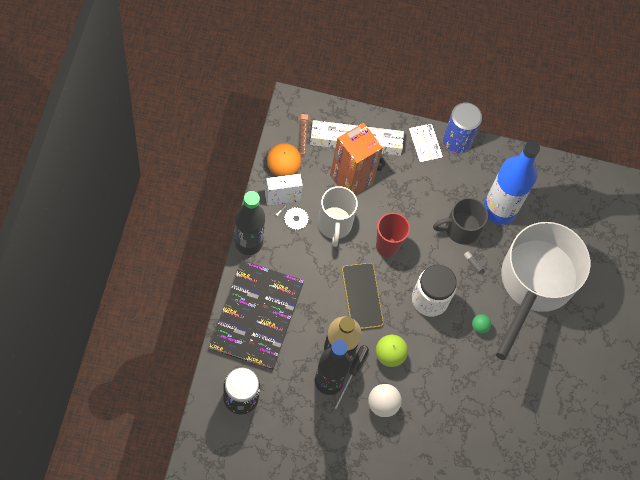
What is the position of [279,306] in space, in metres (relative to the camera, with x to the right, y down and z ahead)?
(-0.084, 0.138, 2.595)

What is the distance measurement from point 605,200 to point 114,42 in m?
1.14

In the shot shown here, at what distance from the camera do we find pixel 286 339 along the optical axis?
2585 millimetres

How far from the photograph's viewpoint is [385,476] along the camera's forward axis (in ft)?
8.18

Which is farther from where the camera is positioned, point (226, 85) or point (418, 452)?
point (226, 85)

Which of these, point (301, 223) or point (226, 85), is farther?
point (226, 85)

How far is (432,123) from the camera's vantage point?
280.2 cm

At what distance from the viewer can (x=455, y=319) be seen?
8.630ft

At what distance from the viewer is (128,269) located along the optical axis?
3385 millimetres

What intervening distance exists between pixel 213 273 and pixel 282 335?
86.2 cm

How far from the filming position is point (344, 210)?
2700 mm

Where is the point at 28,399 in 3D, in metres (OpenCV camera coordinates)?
(-0.642, 0.351, 2.747)

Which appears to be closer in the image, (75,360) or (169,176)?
(75,360)

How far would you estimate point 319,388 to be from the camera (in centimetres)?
253.3

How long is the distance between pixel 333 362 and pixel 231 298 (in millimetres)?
316

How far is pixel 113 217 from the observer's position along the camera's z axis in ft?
10.60

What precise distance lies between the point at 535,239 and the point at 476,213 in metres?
0.14

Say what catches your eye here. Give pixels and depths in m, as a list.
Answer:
- box (356, 159): 2.548 m
- bottle (249, 225): 2.510 m
